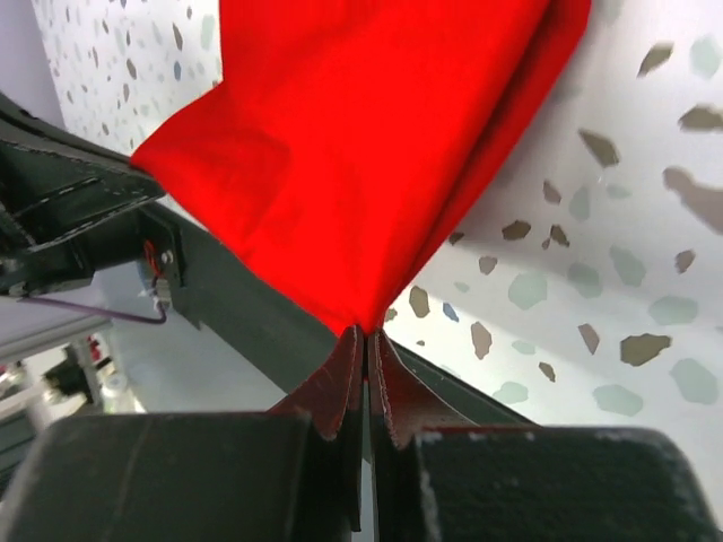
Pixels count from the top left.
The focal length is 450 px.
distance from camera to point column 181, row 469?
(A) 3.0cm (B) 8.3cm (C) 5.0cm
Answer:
(A) 3.0cm
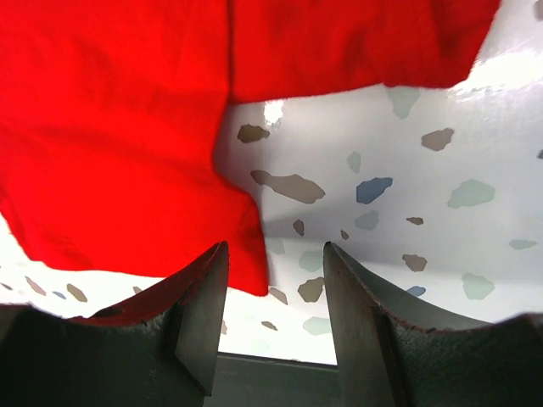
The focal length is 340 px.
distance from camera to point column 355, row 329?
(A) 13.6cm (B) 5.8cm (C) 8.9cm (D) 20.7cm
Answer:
(C) 8.9cm
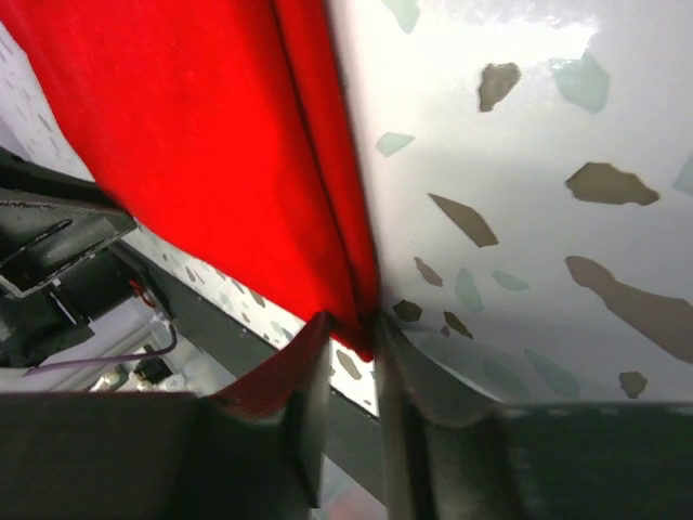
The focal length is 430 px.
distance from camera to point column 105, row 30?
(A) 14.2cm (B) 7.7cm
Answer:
(A) 14.2cm
